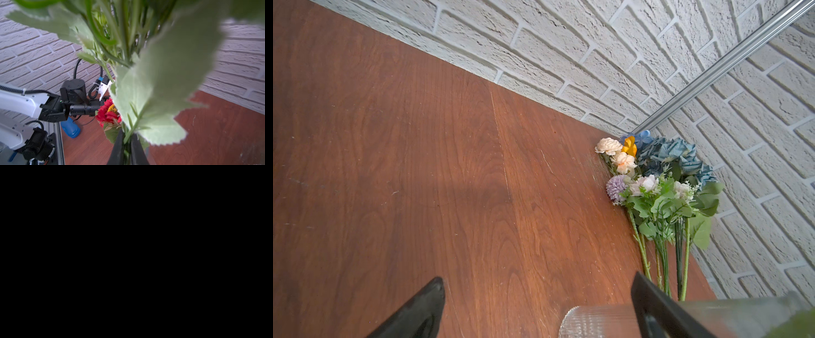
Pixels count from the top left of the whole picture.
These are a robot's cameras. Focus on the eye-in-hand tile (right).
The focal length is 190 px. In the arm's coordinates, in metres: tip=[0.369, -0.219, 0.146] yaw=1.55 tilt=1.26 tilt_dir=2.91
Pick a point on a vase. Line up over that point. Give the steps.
Vase: pixel (595, 321)
Spot straight below the gripper: (461, 316)
Error right in the picture ≈ 0.157 m
Error up in the picture ≈ 0.003 m
Picture right, in the arm's axes = (cos(yaw), sin(yaw)) = (cos(1.55), sin(1.55)) = (0.021, 1.000)
Picture up, in the arm's axes = (-sin(yaw), cos(yaw)) = (-1.000, 0.021)
Move = error right × picture right + error up × picture up = 0.157 × (0.021, 1.000) + 0.003 × (-1.000, 0.021) = (0.000, 0.157) m
New position = tip + move = (0.369, -0.219) + (0.000, 0.157) = (0.369, -0.062) m
Length of the move = √(0.000² + 0.157²) = 0.157 m
Lined up already (within 0.02 m)? 0.157 ≥ 0.02, so no
